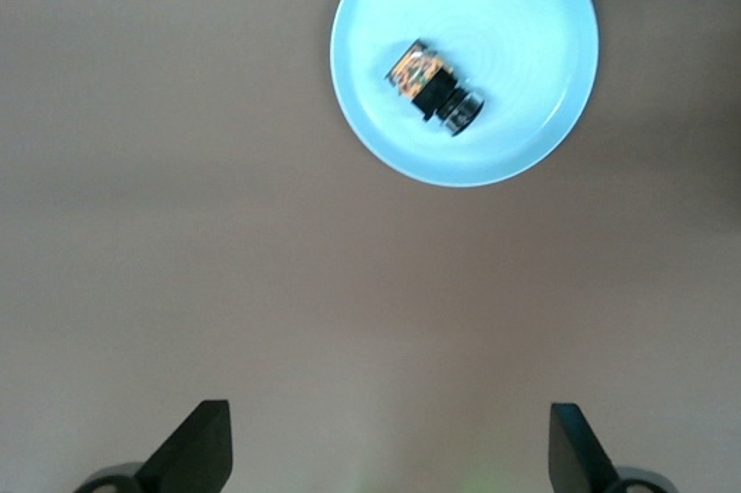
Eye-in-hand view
gripper lateral delta to the switch	right by 17 mm
fingers to the blue plate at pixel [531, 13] forward along the approach axis	227 mm
Camera frame vertical offset sign from the tool axis for the blue plate	up
gripper lateral delta to the blue plate	right by 85 mm
